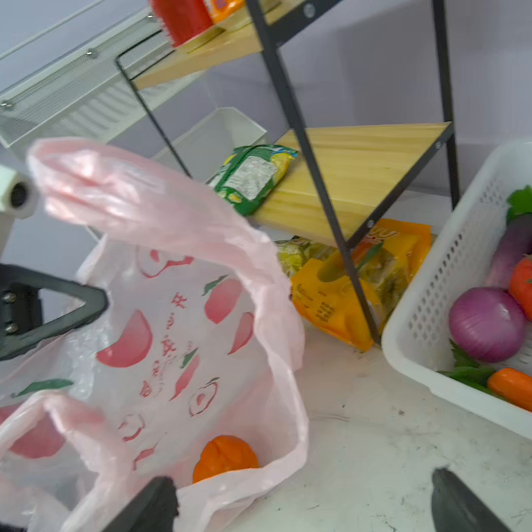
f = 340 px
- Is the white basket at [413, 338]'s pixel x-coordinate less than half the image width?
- No.
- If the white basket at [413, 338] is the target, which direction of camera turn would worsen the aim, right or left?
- Left.
